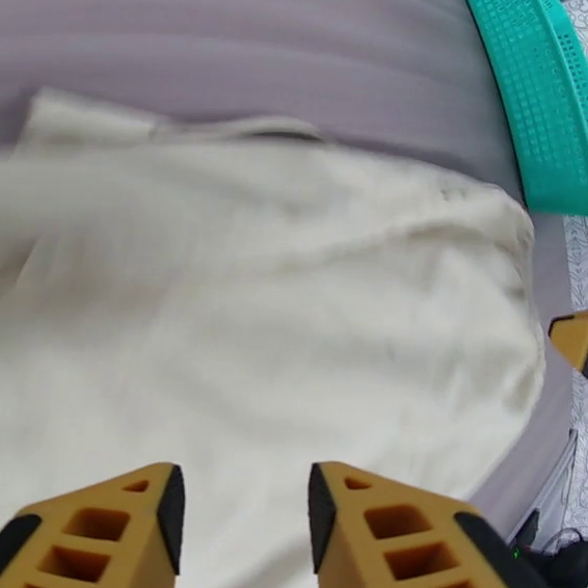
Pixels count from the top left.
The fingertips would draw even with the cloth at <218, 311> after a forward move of 11.0 cm.
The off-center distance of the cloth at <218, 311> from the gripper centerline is 0.8 cm left.
